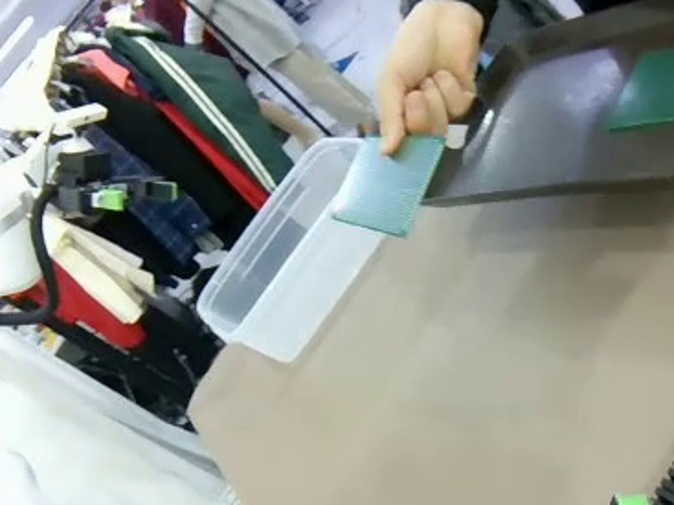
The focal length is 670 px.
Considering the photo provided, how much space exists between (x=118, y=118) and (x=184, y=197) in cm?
31.5

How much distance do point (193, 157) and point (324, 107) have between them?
1.686 m

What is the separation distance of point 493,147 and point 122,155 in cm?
144.0

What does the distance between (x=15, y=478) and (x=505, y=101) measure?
0.823 metres

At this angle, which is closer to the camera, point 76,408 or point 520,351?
point 520,351

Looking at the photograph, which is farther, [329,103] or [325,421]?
[329,103]

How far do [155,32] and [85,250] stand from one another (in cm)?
70.2

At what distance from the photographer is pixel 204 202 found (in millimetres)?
2027

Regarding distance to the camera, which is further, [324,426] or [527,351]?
[324,426]

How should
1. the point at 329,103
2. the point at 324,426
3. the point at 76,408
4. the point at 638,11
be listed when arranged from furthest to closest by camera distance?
the point at 329,103 > the point at 76,408 > the point at 324,426 > the point at 638,11

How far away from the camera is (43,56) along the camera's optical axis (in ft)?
6.156

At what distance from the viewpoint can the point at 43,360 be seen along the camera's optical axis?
7.117 feet

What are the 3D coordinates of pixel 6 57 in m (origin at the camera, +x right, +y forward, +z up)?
(-3.476, 6.174, 2.087)

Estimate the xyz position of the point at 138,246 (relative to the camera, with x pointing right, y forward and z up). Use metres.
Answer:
(-0.631, 2.050, 0.027)

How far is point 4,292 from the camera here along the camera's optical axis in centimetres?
91.4

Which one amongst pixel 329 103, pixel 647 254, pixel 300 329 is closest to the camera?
pixel 647 254

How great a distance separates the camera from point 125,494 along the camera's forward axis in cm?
196.1

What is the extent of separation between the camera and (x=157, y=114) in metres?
1.905

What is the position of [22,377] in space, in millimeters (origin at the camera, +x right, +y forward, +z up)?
(-993, 1898, -361)

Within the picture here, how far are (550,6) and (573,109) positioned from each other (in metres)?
1.400

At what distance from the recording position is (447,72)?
21.13 inches

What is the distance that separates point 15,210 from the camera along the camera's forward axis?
2.843ft

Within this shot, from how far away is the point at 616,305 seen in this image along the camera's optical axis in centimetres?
54.3
